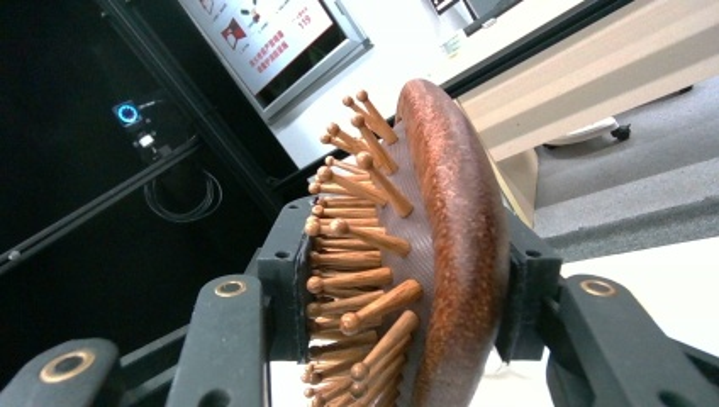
> Range to point (618, 209)? Report lengths in meters. A rough figure will do. Format: JSON
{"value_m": 1.24}
> Work out how far point (97, 109) is from point (363, 44). Report lengths in meters. A rough figure will do. Format: JSON
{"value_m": 0.91}
> Roughly how far is point (443, 46) from point (618, 209) in the actual scene? Report lengths in meters. A rough figure will do. Format: JSON
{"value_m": 0.80}
> checking depth order, point (496, 309) or point (97, 109) nearer the camera? Format: JSON
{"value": "point (496, 309)"}
> is point (529, 297) closer than 0.2 metres to the camera
Format: JSON
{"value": true}
> What's the z-distance of point (363, 44) from the camera? Report lengths in meters. A rough figure will do. Format: JSON
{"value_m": 1.25}
> Camera-to-point (443, 46) range? Report lengths in meters. A rough figure will do. Format: JSON
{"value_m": 1.19}
> what depth is point (462, 375) at
Report lengths in meters. A rough figure will do. Format: JSON
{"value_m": 0.07}
